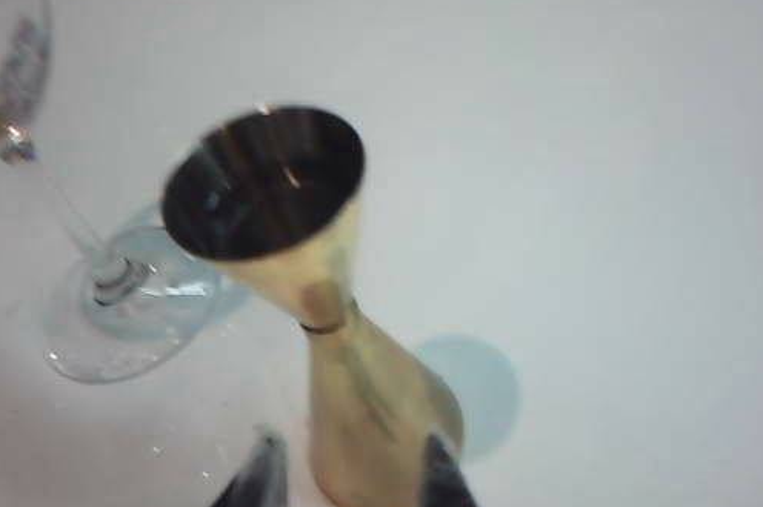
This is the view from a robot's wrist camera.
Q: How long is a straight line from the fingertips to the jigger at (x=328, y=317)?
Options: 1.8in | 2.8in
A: 2.8in
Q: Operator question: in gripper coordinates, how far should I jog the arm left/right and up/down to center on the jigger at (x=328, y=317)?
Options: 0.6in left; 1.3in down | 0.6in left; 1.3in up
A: 0.6in left; 1.3in down
